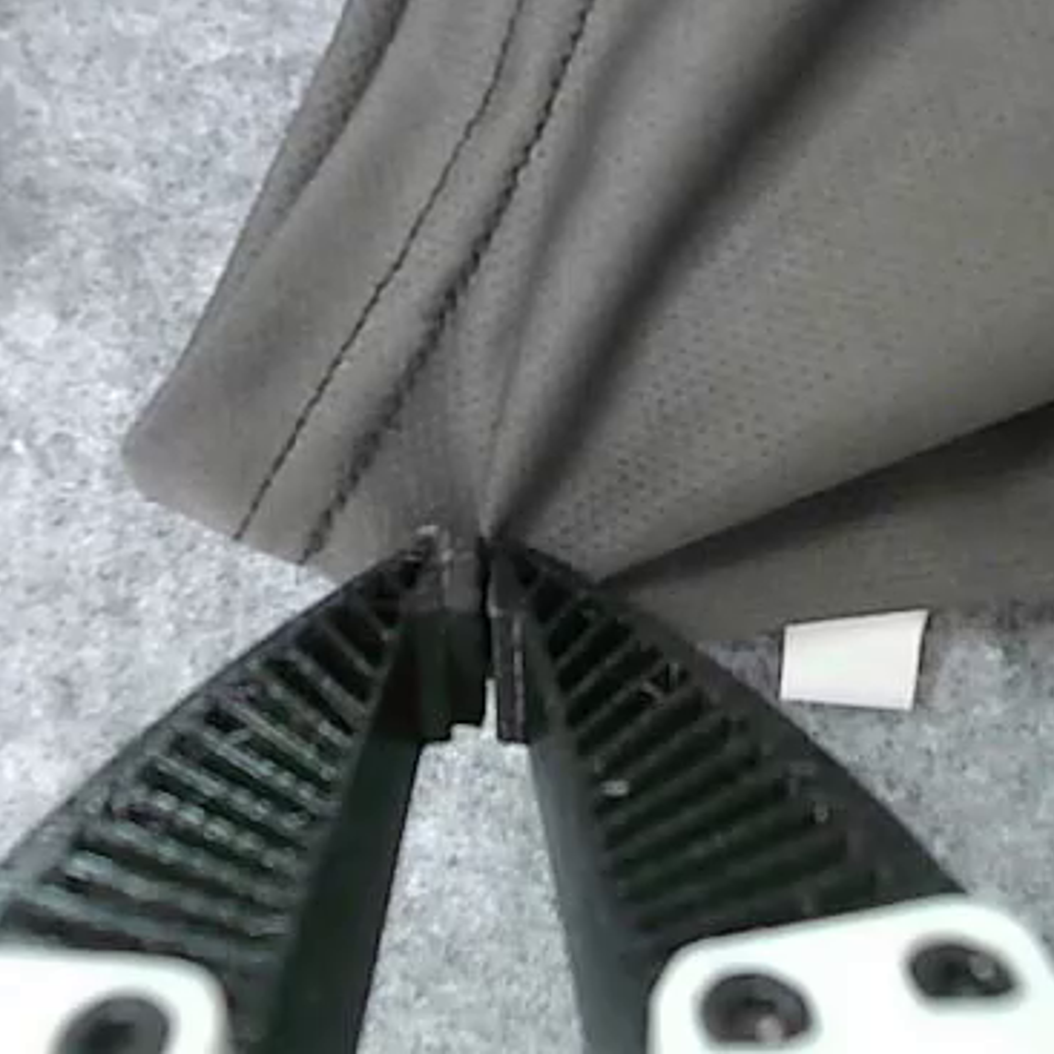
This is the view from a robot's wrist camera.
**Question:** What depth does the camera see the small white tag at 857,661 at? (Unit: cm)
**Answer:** 13.8 cm

